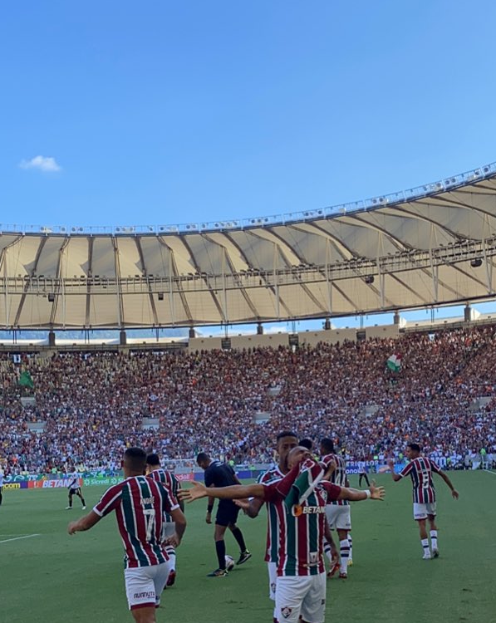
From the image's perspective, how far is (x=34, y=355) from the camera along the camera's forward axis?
225 ft

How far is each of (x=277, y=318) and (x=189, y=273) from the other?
9132mm

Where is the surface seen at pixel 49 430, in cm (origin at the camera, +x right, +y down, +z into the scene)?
(-1473, 885, 5717)

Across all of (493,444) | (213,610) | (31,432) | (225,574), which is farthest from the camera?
(31,432)

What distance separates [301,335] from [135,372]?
1520cm

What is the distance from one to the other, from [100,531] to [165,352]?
161 feet

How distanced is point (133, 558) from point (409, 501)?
21.6 m

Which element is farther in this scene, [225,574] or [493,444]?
[493,444]

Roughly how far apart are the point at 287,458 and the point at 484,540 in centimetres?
1011

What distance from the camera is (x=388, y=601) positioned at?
9499mm

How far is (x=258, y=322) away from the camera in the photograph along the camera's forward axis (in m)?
68.6

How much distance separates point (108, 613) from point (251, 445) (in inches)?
1662

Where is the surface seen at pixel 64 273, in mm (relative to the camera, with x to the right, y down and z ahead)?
(-14352, -2934, 60923)

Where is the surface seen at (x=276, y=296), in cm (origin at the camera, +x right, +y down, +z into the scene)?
(229, -116, 6297)

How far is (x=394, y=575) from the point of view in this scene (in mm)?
11435

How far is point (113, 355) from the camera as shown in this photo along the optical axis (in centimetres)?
6857

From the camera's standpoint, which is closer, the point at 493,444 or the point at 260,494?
the point at 260,494

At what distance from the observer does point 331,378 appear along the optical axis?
202ft

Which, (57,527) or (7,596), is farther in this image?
(57,527)

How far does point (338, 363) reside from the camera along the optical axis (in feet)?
210

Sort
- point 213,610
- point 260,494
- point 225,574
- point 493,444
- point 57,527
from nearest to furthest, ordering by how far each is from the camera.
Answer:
point 260,494 → point 213,610 → point 225,574 → point 57,527 → point 493,444

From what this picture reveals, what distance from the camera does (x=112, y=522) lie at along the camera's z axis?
23.0m

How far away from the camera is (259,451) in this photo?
4979cm
